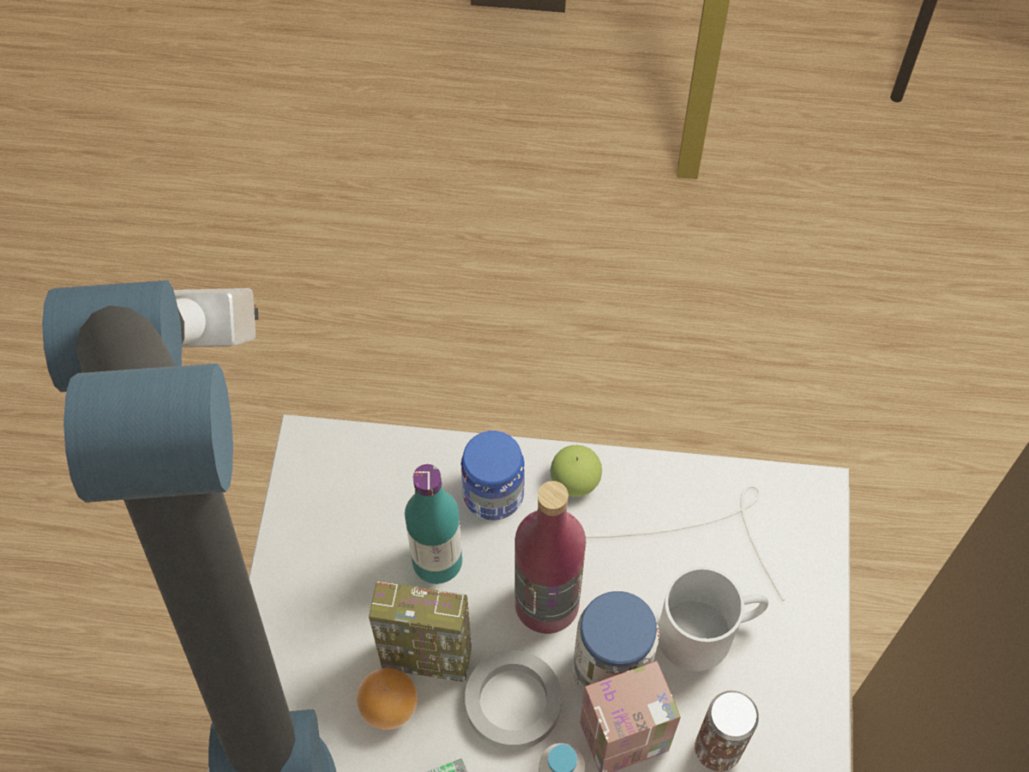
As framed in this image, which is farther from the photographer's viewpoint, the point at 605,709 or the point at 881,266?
the point at 881,266

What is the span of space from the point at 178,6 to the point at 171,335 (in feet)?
7.493

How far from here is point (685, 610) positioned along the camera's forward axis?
1676 mm

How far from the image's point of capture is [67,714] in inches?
100.44

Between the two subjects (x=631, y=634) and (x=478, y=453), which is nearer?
(x=631, y=634)

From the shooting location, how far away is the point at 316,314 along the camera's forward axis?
2956mm

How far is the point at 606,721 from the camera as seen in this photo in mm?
1479

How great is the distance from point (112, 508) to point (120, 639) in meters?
0.265

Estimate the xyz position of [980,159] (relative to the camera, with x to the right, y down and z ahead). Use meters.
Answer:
(1.019, -0.494, 3.147)

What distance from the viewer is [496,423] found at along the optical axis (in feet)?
9.295

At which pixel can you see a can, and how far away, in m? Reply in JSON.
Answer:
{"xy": [726, 730], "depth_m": 1.476}

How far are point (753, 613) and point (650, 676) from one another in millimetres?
194

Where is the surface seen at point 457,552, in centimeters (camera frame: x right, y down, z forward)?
(-6.5, 19.1, 165.2)

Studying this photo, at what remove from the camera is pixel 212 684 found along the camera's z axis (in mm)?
1284

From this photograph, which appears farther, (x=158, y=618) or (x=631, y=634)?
(x=158, y=618)

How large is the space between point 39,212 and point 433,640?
1.922 metres

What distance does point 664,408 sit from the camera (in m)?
2.849

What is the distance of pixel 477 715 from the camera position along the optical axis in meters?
1.595
